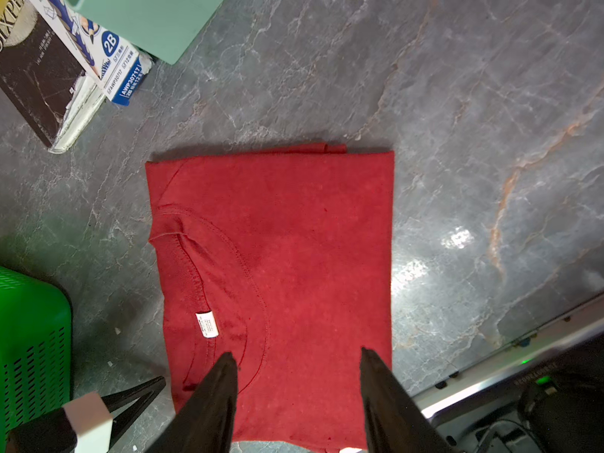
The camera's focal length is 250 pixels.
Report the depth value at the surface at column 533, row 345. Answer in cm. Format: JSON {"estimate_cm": 22.1}
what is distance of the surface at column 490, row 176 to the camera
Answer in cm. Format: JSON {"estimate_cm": 20.2}
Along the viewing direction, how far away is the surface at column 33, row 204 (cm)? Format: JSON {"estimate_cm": 29.7}
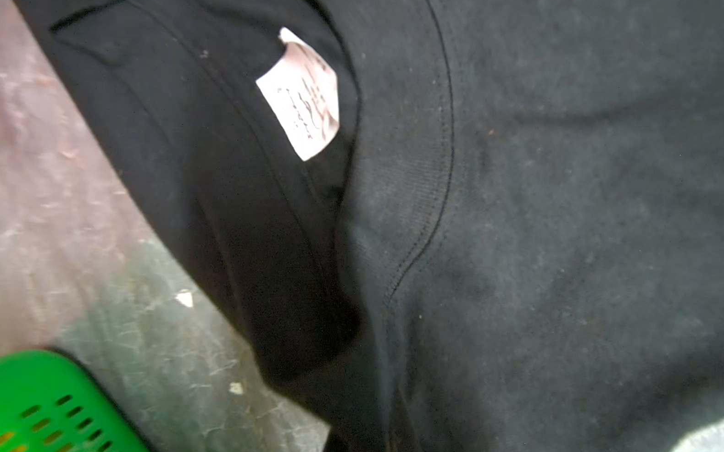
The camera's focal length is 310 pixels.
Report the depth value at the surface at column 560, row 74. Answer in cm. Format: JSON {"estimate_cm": 9.3}
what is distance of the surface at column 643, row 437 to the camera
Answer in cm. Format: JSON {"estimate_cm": 10.6}
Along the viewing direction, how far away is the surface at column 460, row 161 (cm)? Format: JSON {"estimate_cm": 10.5}
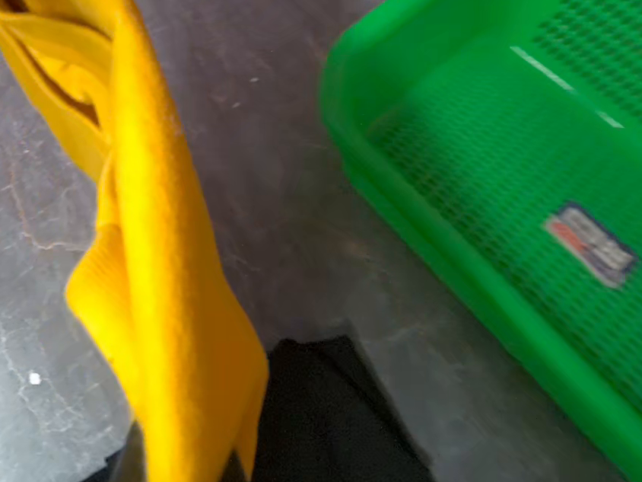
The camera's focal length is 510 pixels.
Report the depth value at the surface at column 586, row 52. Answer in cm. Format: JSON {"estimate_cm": 47.3}
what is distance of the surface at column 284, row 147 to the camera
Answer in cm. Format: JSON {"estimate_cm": 43.3}
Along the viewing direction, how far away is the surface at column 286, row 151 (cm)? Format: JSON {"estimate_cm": 43.2}
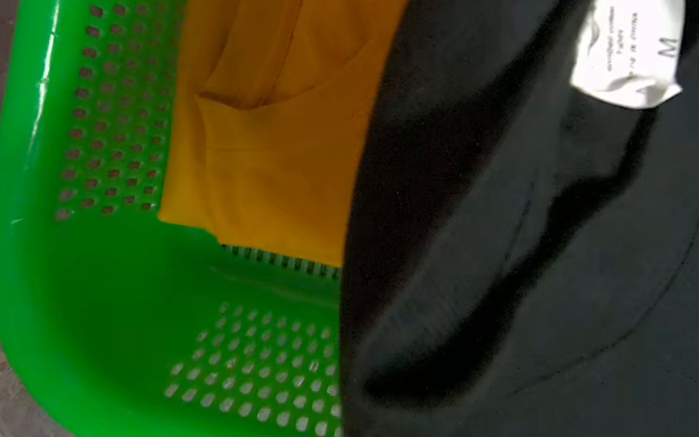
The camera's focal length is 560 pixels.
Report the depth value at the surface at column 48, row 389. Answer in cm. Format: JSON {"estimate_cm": 20.5}
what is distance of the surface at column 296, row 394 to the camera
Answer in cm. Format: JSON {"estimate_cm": 22.9}
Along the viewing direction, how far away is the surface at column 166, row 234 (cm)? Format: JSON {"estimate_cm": 27.7}
